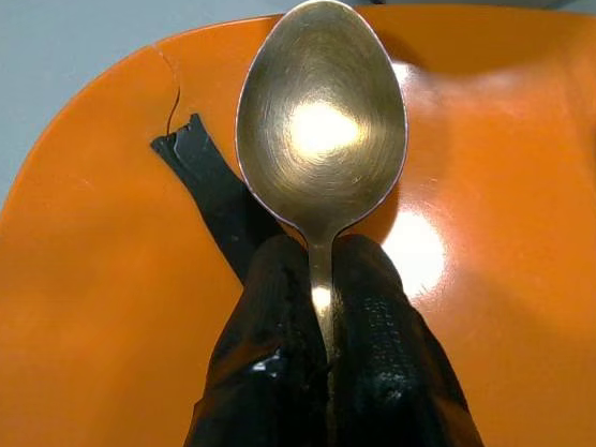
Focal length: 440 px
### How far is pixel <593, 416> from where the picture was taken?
Looks like 0.093 meters.

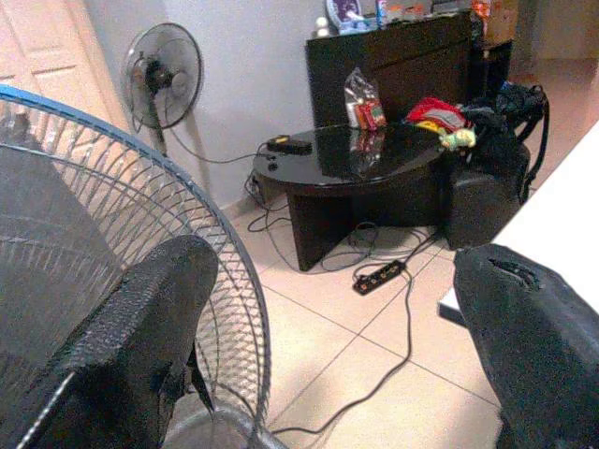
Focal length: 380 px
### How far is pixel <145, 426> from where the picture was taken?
Looks like 0.063 meters.

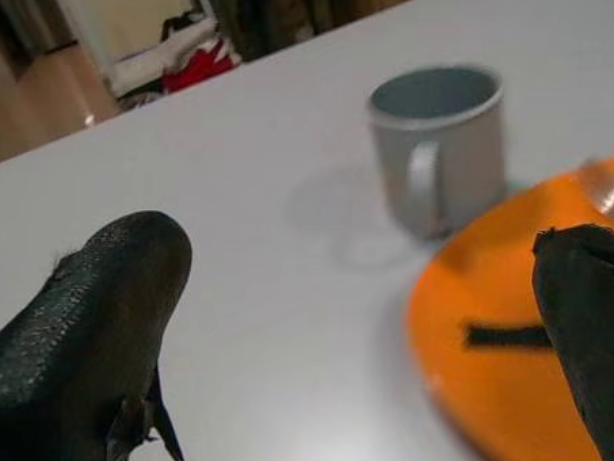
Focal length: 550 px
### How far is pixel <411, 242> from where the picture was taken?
Looks like 0.335 meters.

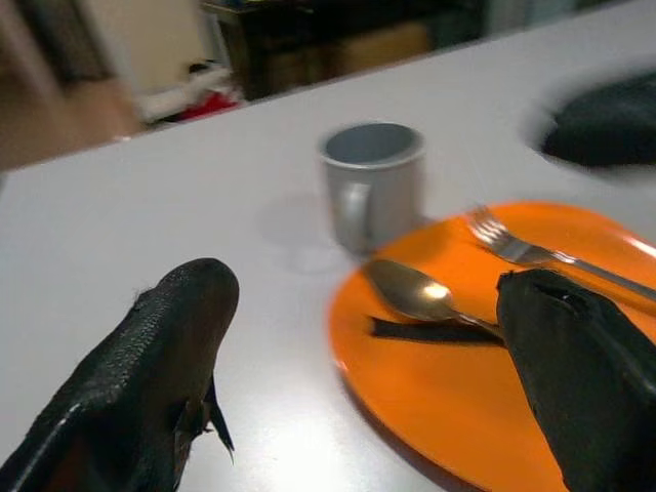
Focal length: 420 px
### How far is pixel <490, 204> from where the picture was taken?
Looks like 0.371 meters.

